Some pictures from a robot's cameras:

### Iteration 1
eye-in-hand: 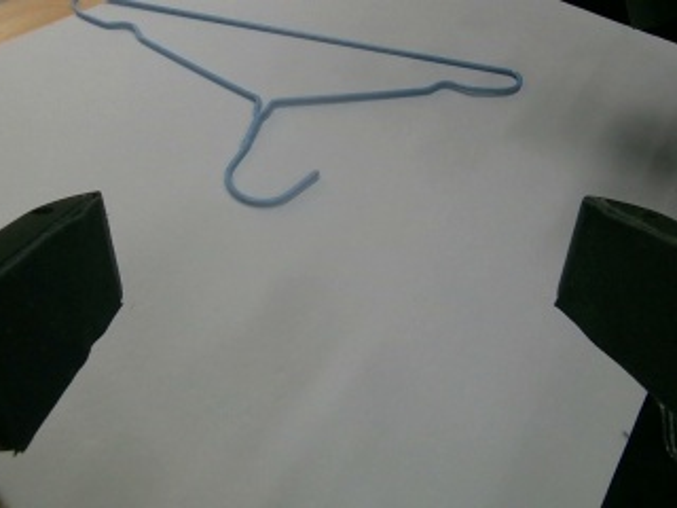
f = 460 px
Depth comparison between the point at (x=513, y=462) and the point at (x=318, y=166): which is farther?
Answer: point at (x=318, y=166)
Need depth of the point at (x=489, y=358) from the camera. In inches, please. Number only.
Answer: 9.6
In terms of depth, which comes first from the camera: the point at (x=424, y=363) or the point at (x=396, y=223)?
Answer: point at (x=424, y=363)

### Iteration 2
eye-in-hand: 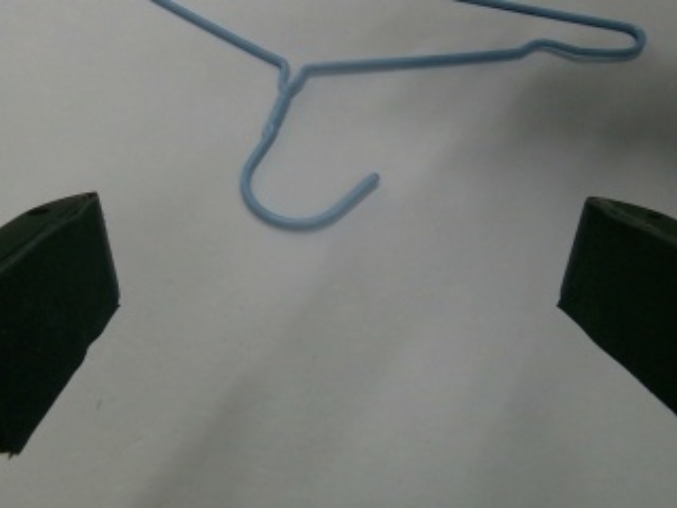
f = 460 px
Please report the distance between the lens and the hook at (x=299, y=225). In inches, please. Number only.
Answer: 7.6
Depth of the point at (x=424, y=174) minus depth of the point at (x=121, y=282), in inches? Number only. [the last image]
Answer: 1.8
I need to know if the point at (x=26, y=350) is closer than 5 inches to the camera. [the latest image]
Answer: yes
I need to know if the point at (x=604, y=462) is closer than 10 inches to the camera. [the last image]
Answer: yes
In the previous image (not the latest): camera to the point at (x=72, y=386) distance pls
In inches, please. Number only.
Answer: 8.3
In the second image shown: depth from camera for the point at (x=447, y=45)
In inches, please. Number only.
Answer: 10.6
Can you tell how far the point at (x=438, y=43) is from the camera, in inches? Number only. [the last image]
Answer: 10.6
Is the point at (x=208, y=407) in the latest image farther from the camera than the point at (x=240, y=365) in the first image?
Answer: no
